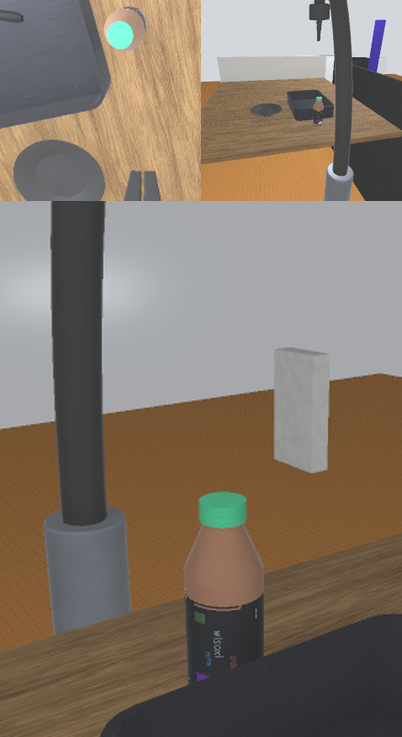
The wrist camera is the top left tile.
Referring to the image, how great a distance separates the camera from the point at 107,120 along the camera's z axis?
1.831 feet

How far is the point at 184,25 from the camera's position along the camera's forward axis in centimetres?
48.1

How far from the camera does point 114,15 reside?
38.5 centimetres

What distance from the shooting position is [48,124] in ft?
1.909
